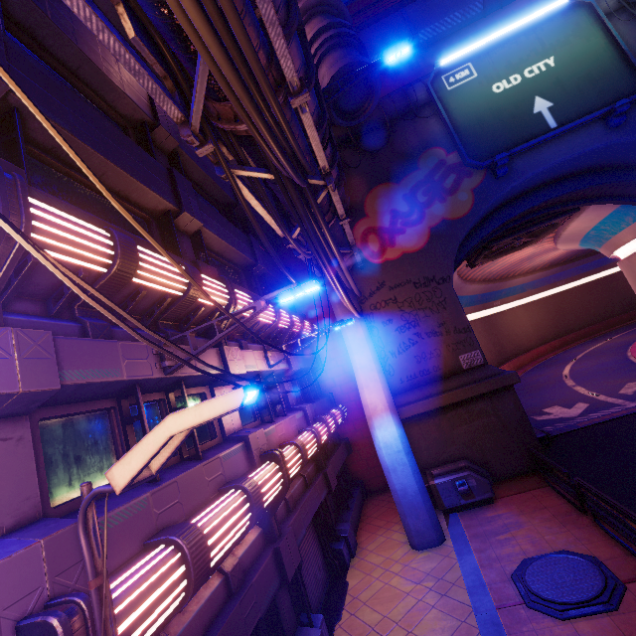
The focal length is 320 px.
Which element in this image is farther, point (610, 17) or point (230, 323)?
point (610, 17)

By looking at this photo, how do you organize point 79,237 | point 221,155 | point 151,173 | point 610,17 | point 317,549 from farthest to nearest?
point 610,17 > point 317,549 > point 151,173 > point 221,155 > point 79,237

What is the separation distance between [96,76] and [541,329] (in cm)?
5466

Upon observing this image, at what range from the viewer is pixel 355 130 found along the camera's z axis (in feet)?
55.1

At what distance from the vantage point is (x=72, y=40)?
7.00 meters

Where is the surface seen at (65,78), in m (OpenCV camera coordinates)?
(-5.85, -5.55, 7.36)

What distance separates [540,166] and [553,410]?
14.7 meters

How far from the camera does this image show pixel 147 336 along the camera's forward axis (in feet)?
20.3

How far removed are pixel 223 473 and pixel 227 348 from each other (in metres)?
2.97

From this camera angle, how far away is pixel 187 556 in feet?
13.4

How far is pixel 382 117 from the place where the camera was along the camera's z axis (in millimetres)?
16531

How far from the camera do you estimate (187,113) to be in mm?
5348

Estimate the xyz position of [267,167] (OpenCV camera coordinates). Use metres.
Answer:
(-1.15, -3.44, 7.26)

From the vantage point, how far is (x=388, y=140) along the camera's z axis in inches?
628

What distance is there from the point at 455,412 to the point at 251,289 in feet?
33.5

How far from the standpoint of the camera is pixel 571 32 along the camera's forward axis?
14.5m

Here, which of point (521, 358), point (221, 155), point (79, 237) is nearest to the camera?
point (79, 237)

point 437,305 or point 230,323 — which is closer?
point 230,323

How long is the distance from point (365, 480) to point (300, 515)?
884cm

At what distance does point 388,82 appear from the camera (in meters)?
19.2

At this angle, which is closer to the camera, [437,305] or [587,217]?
[437,305]

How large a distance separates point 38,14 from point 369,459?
18.9 meters

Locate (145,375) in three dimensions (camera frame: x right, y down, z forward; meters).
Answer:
(-2.92, 0.97, 5.39)
